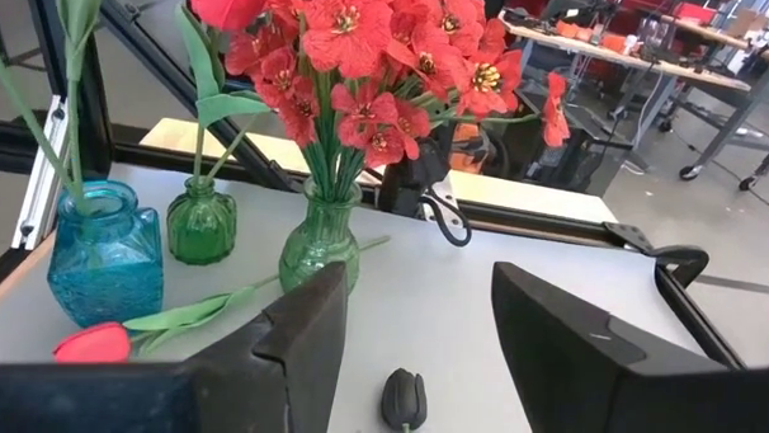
Along the image's horizontal, which way should someone push the bud to move it toward the blue vase @ <103, 255>, right or left?
(A) left
(B) right
Answer: (A) left
If something struck the blue vase @ <103, 255> on its left as seen in the photo, would the blue vase @ <103, 255> move toward the middle or the edge of the frame?
(A) the middle
(B) the edge
Answer: (A) the middle
Shifting the bud which way, left or right in the camera view, would widen the horizontal gap between it and the small green vase @ <201, 224>?
(A) right
(B) left
Answer: (A) right
If a horizontal line swept up the image from its bottom edge, which would it touch first, the bud or the small green vase @ <201, 224>?
(A) the bud
(B) the small green vase
Answer: (A) the bud
